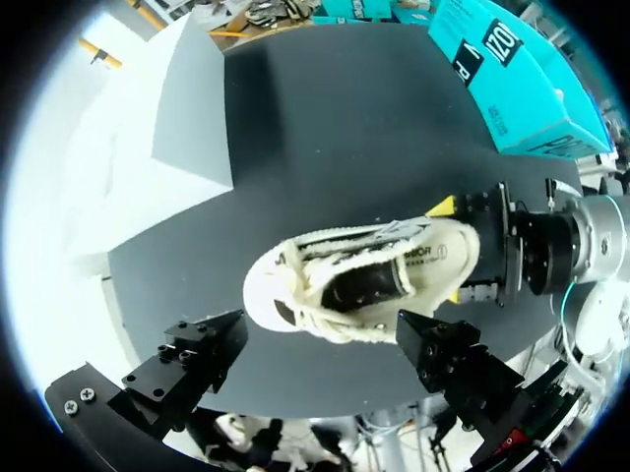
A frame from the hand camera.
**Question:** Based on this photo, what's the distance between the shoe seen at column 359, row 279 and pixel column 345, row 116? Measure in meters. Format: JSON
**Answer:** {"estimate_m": 0.202}

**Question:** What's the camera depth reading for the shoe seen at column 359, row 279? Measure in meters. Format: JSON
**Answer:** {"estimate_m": 0.171}

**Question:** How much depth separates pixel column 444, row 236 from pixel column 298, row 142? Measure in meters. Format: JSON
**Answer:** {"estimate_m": 0.037}

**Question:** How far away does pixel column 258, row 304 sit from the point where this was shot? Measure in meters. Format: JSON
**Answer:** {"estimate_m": 0.198}

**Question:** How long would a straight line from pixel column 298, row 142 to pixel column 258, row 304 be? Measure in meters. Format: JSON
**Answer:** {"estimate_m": 0.195}

